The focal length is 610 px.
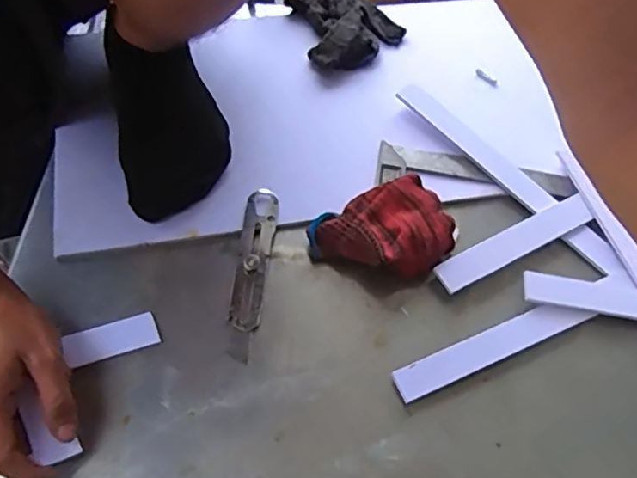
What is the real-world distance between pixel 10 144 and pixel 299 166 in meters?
0.291

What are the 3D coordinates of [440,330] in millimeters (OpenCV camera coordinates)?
(100, 75, 498)

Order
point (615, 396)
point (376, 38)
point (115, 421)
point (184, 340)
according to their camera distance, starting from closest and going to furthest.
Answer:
point (115, 421) → point (184, 340) → point (615, 396) → point (376, 38)

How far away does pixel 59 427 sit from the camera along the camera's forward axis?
408 millimetres

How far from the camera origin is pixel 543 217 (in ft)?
1.815

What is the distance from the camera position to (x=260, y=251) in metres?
0.526

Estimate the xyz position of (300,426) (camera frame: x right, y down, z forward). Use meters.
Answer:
(-0.013, 0.141, 0.459)

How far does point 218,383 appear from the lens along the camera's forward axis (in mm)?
466

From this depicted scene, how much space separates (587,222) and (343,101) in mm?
270

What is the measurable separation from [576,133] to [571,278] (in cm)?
30.9

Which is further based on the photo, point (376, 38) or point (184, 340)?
point (376, 38)

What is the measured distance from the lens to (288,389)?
1.550ft

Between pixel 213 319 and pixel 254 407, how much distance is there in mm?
77

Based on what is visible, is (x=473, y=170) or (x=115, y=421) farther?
(x=473, y=170)

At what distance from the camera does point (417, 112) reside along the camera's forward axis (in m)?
0.607

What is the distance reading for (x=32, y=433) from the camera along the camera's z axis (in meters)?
0.399

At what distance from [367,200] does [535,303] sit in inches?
6.47

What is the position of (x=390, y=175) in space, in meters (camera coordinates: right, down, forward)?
(0.068, -0.060, 0.572)

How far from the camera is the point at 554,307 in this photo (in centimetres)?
50.3

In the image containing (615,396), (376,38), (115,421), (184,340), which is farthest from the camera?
(376,38)

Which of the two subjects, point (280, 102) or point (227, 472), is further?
point (280, 102)

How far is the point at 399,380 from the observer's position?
468 mm

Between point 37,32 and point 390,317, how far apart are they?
15.15 inches
